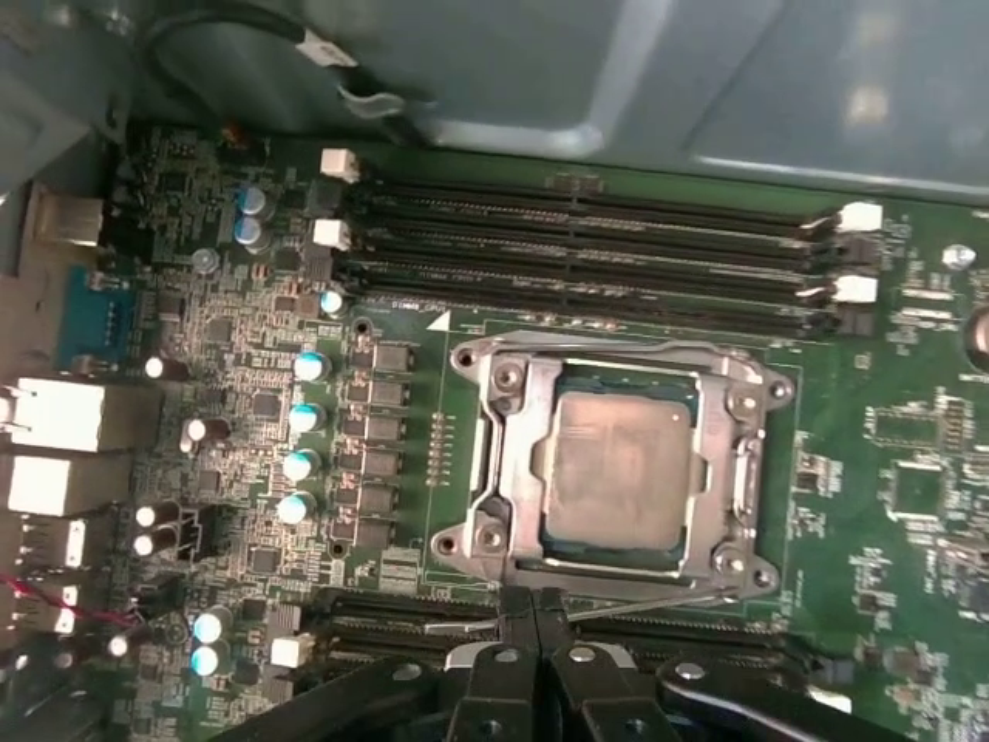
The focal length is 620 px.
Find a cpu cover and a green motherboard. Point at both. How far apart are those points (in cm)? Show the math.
Cpu cover: at (510, 449), depth ≈ 17.6 cm
Green motherboard: at (914, 464), depth ≈ 18.3 cm
Difference in the image plane ≈ 12.2 cm
Depth difference = 18.3 − 17.6 = 0.7 cm
Straight-line distance = √(difference in the image plane² + depth difference²) = √(12.2² + 0.7²) = 12.2 cm
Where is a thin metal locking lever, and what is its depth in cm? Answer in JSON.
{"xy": [625, 608], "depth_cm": 17.9}
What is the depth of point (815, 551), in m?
0.181
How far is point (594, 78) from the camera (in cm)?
14.8
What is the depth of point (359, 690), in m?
0.097
